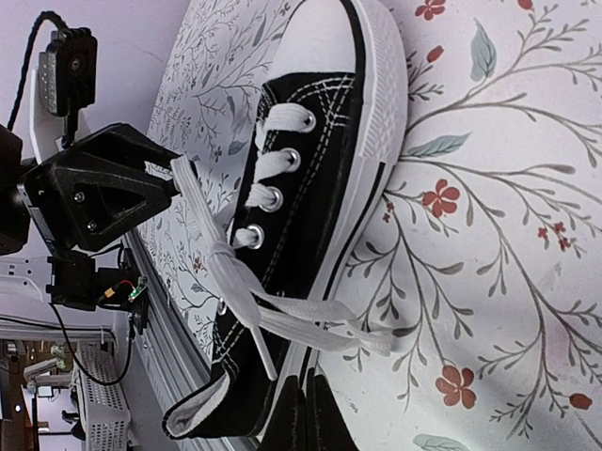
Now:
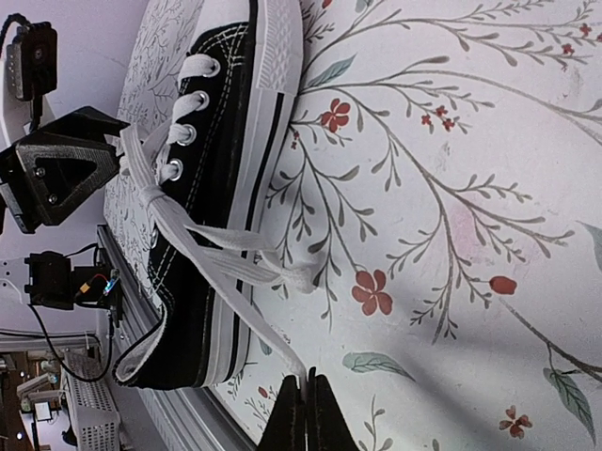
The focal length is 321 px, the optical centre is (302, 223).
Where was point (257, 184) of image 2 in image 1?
[341, 255]
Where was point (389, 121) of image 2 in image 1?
[503, 224]
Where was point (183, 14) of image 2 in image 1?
[237, 21]
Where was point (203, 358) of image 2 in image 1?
[262, 417]
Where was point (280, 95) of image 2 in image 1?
[382, 164]
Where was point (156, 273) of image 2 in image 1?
[222, 342]
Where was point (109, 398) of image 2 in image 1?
[121, 397]
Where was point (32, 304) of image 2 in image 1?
[52, 303]
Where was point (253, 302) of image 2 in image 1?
[319, 366]
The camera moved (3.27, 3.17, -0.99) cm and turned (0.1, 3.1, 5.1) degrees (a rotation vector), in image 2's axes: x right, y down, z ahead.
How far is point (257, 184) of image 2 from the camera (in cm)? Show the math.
In image 1: (341, 255)
Lens distortion: small
With the camera's turn undone = (341, 255) rotated by (-0.1, -3.1, -5.1) degrees = (326, 253)
Parallax in x = 326 - 257 = 69 px
Pixels from centre = 326 - 302 = 24 px
Depth = (focal length * move right - pixels from centre * move ahead) / parallax = (321 * 3.27 - 24 * (-0.99)) / 69 = (1049.67 - (-23.76)) / 69 = 1073.43 / 69 = 15.6 cm
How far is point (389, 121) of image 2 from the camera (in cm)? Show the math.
In image 1: (503, 224)
Lens distortion: too large to triangulate
Depth by eye ≈ 11.1 cm
